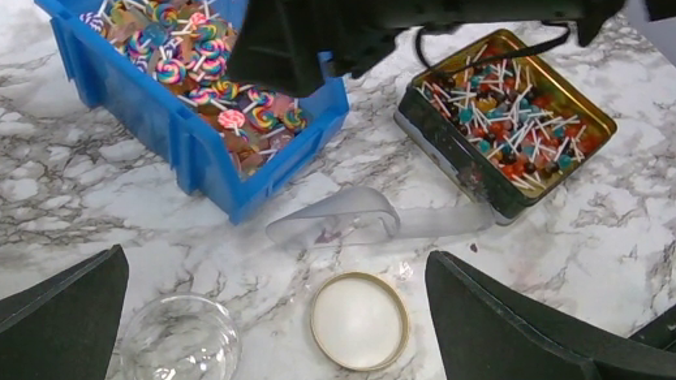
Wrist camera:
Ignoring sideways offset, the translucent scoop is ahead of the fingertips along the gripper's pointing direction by 21.9 centimeters.
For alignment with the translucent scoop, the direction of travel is right.
